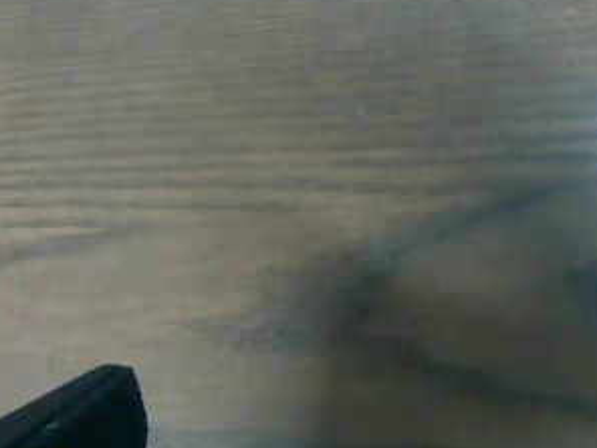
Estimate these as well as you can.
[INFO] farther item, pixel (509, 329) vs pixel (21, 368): pixel (21, 368)
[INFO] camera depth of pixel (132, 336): 9.1 in
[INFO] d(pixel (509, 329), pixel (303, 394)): 2.6 in
